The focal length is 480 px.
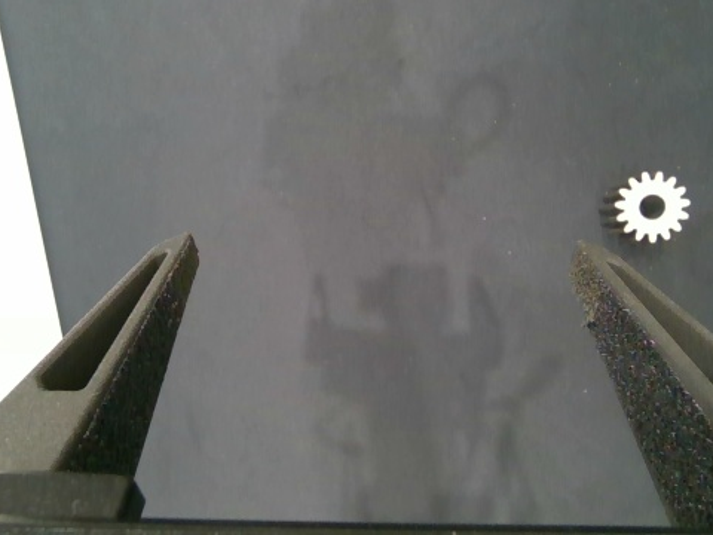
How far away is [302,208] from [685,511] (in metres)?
0.286

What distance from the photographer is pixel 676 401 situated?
84mm

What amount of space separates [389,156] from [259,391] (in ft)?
0.627

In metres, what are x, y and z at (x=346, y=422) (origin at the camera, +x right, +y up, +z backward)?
(-0.007, -0.110, -0.343)

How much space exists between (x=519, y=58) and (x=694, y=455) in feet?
0.989

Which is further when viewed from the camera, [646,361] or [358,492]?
[358,492]

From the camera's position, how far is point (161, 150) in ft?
1.133

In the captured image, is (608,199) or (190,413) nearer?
(608,199)

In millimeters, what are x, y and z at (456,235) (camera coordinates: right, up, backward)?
(68, 22, -331)

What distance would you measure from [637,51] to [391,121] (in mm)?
165

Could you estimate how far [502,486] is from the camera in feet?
1.096

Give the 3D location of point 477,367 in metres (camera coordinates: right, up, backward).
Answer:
(0.083, -0.069, -0.333)

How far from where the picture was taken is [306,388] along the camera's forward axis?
344mm

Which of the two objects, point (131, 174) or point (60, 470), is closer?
point (60, 470)

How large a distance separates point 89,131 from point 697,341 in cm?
38.4

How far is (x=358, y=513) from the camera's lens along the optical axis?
1.128ft

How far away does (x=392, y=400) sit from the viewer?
33.9 centimetres

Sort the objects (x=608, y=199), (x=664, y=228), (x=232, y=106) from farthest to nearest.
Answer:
1. (x=232, y=106)
2. (x=608, y=199)
3. (x=664, y=228)

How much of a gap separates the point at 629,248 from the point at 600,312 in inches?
9.56

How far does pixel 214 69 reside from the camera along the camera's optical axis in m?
0.340

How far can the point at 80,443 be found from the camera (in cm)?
6.9

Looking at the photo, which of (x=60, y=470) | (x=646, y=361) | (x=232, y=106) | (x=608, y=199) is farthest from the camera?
(x=232, y=106)

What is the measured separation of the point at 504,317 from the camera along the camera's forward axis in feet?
1.083
